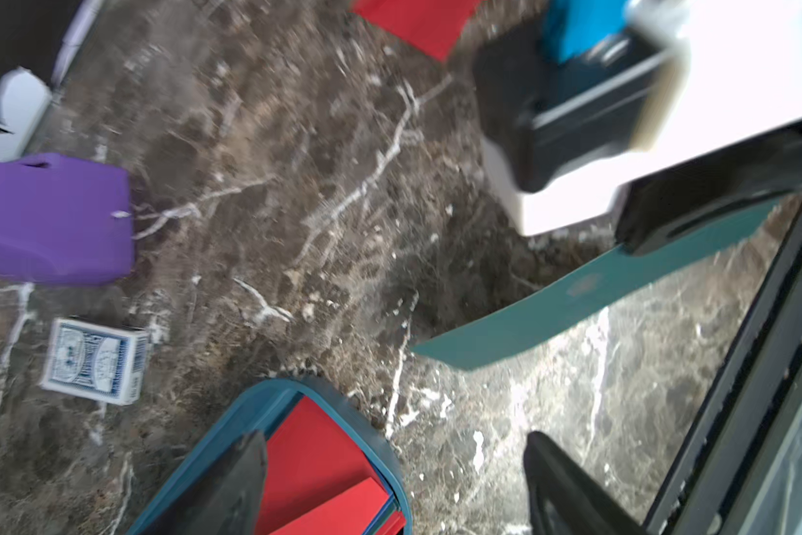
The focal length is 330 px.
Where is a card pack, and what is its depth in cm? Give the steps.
Pixel: (94, 362)
Endpoints: (47, 353), (145, 370)
Span in the image = √((145 - 47)² + (370 - 353)²) = 99 px
Actual span ≈ 9.7 cm
Depth = focal length × actual span / span in the image = 330 × 9.7 / 99 = 32.3 cm
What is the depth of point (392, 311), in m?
0.309
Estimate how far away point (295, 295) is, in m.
0.320
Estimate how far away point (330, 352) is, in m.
0.312
